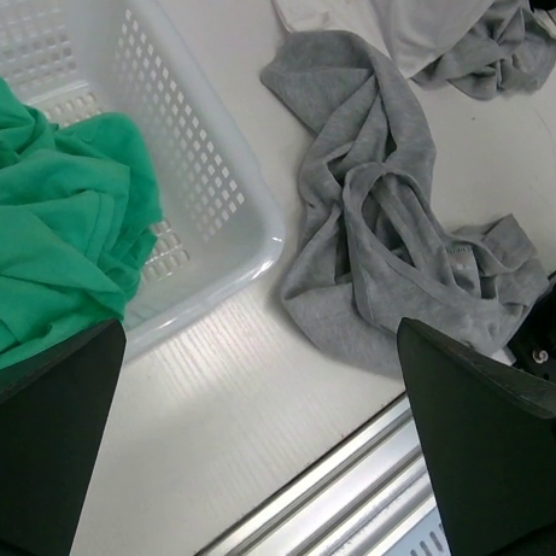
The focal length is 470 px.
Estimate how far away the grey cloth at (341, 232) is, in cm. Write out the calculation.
Actual size: about 16.7 cm
Endpoints: (285, 277), (434, 161)
Apparent size = sqrt((434 - 285)^2 + (277 - 161)^2) = 189 px
Distance = focal length * actual size / apparent size = 470 * 16.7 / 189 = 41.5 cm
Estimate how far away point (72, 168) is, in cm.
31.4
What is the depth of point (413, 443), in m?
0.408
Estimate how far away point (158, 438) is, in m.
0.359
